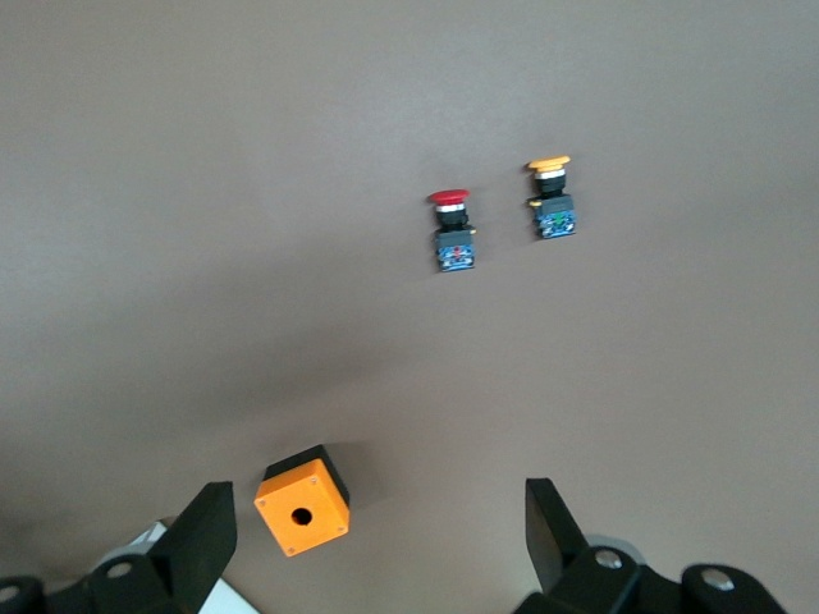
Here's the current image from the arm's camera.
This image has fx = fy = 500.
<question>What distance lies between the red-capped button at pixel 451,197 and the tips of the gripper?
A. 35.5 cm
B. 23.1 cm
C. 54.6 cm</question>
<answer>A</answer>
